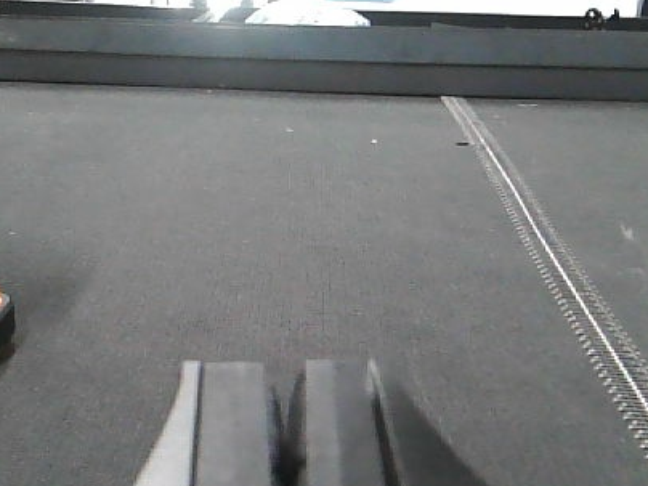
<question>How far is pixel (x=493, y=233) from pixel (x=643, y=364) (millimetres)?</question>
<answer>179 millimetres</answer>
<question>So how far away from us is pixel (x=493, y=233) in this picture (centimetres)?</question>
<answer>59.6 centimetres</answer>
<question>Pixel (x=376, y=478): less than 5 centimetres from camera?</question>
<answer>no</answer>
